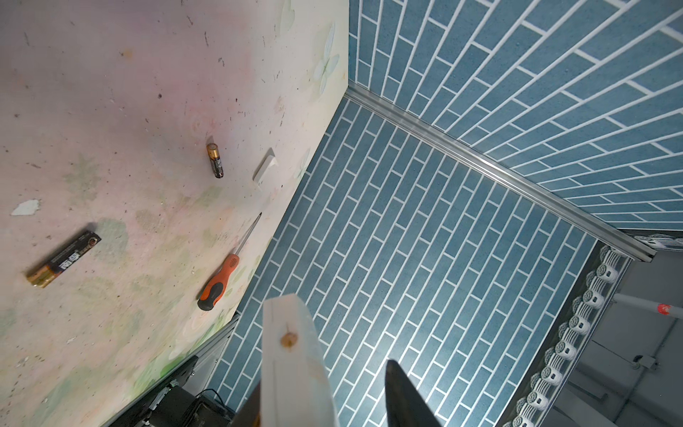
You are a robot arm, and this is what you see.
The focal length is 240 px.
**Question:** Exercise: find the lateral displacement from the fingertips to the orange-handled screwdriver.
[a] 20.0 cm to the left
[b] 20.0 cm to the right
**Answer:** a

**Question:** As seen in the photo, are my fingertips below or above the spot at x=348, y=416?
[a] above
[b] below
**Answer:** a

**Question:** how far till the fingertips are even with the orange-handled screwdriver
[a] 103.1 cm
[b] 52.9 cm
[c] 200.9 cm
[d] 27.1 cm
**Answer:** d

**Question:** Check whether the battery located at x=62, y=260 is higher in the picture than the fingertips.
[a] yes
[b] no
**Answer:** a

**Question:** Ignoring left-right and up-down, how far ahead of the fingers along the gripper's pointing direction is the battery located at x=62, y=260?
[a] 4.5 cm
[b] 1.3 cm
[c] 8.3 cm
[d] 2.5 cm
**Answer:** c

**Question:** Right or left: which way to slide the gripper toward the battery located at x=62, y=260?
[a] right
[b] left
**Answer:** b

